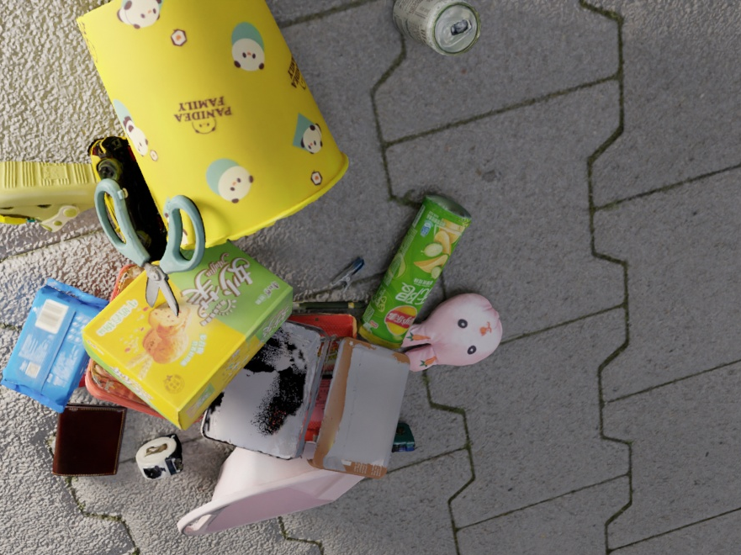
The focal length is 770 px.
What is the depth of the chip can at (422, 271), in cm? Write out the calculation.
Edges: (452, 199), (375, 343)
Physical span parallel to the image plane ≈ 22.7 cm
Span in pixels = √((452 - 375)² + (343 - 199)²) = 163 px
Distance from the camera = focal length × physical span / span in pixels = 770 × 22.7 / 163 = 107.2 cm
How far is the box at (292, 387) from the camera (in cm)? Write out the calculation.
Edges: (215, 398), (396, 443)
Physical span parallel to the image plane ≈ 24.5 cm
Span in pixels = √((396 - 215)² + (443 - 398)²) = 187 px
Distance from the camera = focal length × physical span / span in pixels = 770 × 24.5 / 187 = 100.9 cm
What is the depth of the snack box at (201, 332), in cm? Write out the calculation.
Edges: (247, 254), (127, 387)
Physical span parallel to the image plane ≈ 21.6 cm
Span in pixels = √((247 - 127)² + (387 - 254)²) = 179 px
Distance from the camera = focal length × physical span / span in pixels = 770 × 21.6 / 179 = 92.9 cm
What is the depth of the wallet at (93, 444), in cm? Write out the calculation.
Edges: (55, 440), (121, 440)
Physical span parallel to the image plane ≈ 9.7 cm
Span in pixels = 121 - 55 = 66 px
Distance from the camera = focal length × physical span / span in pixels = 770 × 9.7 / 66 = 113.2 cm
